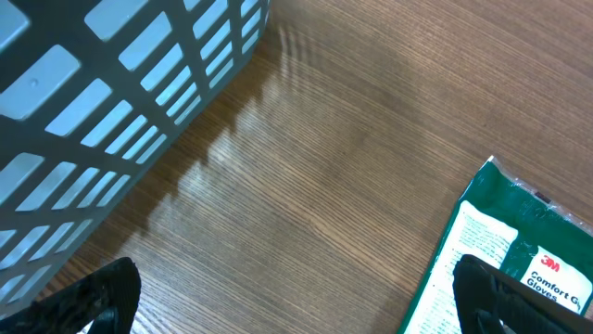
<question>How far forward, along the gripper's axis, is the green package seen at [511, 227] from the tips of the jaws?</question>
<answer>137 millimeters.</answer>
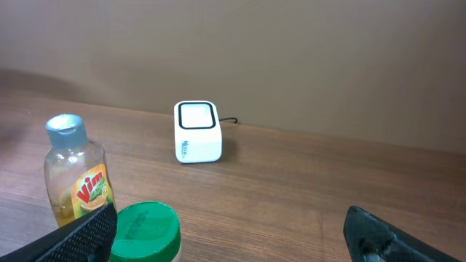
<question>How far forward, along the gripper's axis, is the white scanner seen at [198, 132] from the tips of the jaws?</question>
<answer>333 millimeters.</answer>
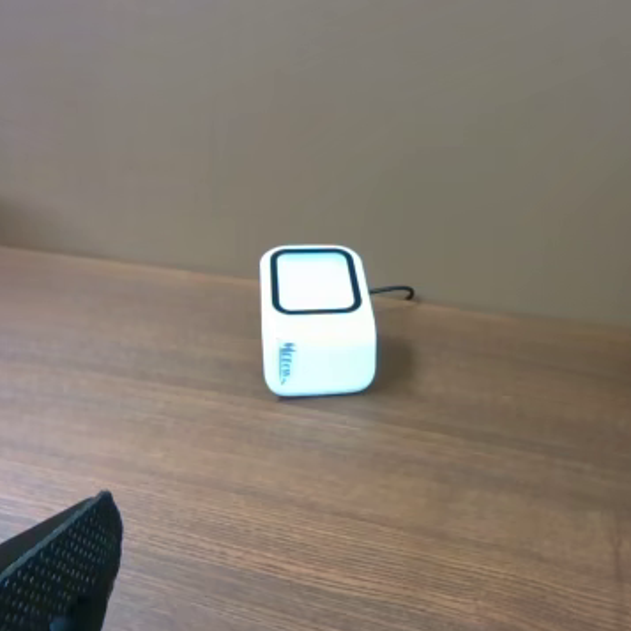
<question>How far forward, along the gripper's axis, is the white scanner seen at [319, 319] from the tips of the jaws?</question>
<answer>336 millimeters.</answer>
